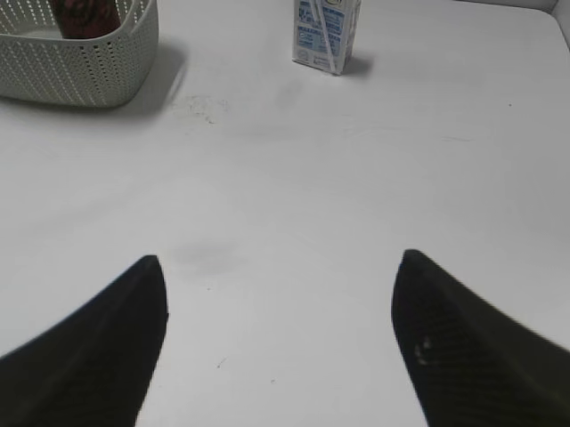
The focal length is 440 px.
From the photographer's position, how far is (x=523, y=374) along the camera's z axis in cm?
6.6

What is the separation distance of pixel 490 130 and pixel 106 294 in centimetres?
43.9

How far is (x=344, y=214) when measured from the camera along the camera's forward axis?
0.382 m

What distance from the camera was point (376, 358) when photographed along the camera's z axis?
30.7 cm

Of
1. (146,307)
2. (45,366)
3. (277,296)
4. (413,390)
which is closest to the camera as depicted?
(45,366)

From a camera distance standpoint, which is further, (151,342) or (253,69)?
(253,69)

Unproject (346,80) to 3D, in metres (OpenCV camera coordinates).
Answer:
(0.068, -0.133, 0.496)

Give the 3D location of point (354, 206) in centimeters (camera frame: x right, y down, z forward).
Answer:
(5.9, 0.8, 38.7)

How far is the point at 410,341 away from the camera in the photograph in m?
0.111

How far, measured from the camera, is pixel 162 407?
287 mm

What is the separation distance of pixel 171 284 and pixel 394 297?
254 mm

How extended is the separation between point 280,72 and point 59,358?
46.5cm

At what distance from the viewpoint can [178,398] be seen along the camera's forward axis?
11.46 inches

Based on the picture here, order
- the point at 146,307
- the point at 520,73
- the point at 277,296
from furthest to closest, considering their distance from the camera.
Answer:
the point at 520,73
the point at 277,296
the point at 146,307

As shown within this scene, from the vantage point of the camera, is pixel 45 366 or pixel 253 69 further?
pixel 253 69

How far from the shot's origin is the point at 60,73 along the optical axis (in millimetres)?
402

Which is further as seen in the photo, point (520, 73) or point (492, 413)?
point (520, 73)

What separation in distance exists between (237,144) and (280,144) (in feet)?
0.142

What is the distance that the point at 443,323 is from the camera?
9.2cm

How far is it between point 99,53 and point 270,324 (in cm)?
27.2

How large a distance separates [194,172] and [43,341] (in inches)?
13.33

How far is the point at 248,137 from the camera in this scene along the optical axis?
439mm

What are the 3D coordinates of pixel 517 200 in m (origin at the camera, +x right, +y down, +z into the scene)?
(0.205, 0.003, 0.393)

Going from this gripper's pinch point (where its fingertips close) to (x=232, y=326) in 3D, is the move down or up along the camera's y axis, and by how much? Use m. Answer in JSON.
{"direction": "down", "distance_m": 0.069}

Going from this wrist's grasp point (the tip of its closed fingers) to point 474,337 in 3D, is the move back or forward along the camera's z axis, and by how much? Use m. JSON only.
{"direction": "back", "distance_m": 0.042}

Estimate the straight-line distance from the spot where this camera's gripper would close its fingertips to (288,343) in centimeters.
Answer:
20.8

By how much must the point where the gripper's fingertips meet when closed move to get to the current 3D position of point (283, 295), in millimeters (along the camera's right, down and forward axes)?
(-1, 50, 214)
